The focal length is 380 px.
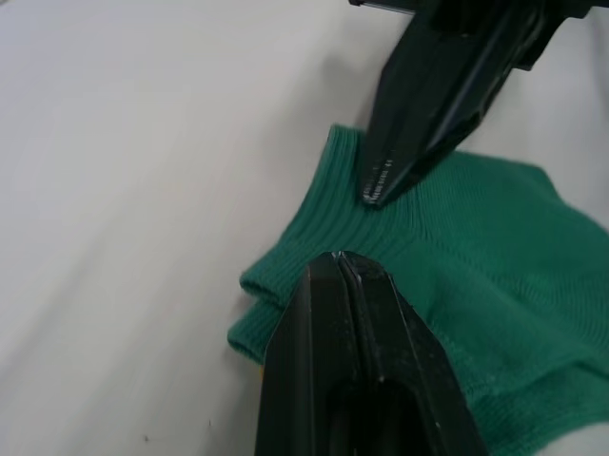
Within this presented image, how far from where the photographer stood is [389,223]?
11.4 centimetres

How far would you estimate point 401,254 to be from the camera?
10.9 centimetres

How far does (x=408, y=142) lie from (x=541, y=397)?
0.231 feet

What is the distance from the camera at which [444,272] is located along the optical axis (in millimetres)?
107

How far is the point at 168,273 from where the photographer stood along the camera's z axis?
12.6 centimetres

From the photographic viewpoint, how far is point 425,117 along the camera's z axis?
0.326 feet

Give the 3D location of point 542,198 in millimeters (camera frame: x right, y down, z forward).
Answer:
(82, -10, 127)

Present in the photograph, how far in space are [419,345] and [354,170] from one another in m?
0.063

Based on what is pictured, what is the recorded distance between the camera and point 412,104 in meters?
0.102

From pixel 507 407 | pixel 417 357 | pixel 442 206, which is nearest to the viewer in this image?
pixel 417 357

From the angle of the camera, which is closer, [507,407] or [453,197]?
[507,407]

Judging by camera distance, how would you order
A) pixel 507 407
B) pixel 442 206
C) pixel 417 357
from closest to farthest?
1. pixel 417 357
2. pixel 507 407
3. pixel 442 206

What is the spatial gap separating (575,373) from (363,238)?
6.2 cm

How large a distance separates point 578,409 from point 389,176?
72 millimetres

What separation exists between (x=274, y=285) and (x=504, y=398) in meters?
0.060

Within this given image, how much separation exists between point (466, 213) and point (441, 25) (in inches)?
2.26

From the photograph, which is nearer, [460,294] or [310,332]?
[310,332]

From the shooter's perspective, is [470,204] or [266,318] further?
[470,204]

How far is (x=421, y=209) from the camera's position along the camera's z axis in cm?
12.0

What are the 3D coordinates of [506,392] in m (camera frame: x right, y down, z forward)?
(0.047, 0.039, 0.087)

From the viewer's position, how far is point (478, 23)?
96 millimetres

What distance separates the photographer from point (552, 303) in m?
0.108

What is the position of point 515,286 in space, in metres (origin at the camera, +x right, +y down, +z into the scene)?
(0.063, 0.018, 0.112)
